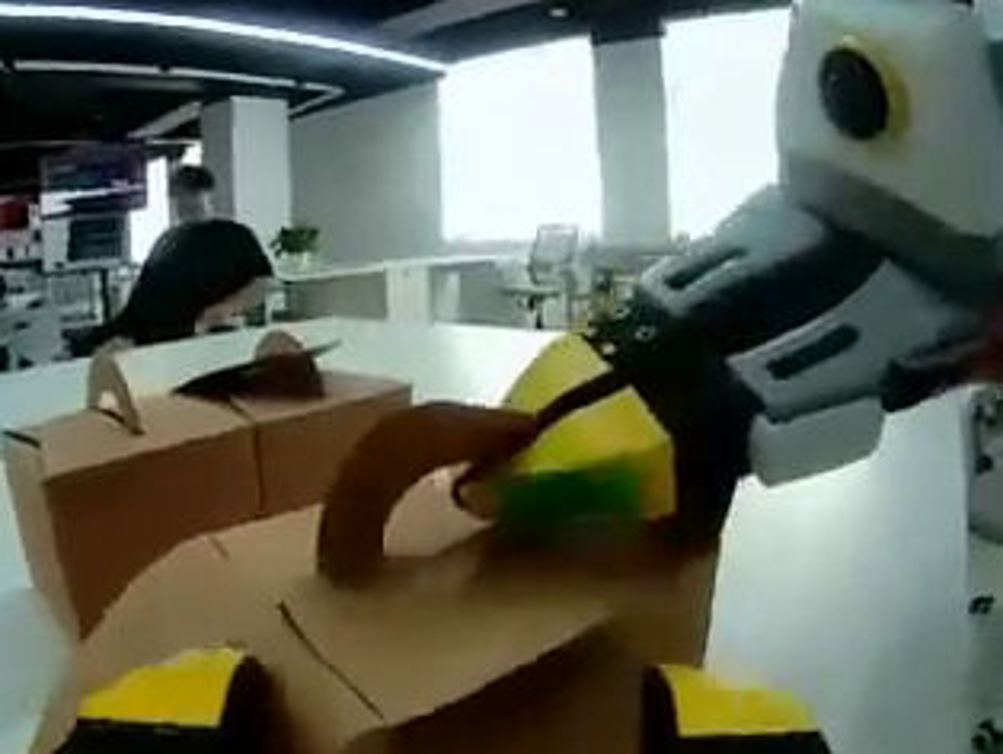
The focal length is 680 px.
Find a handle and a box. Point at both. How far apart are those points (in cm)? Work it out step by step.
Handle: at (429, 436), depth ≈ 14.4 cm
Box: at (458, 672), depth ≈ 11.0 cm
Gap in the image plane ≈ 3.9 cm
Depth gap = 14.4 - 11.0 = 3.4 cm
Total distance = sqrt(gap in the image plane^2 + depth gap^2) = sqrt(3.9^2 + 3.4^2) = 5.2 cm
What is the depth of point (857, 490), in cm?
35.8
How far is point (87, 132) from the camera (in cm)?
533.9
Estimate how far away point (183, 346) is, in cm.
110.2
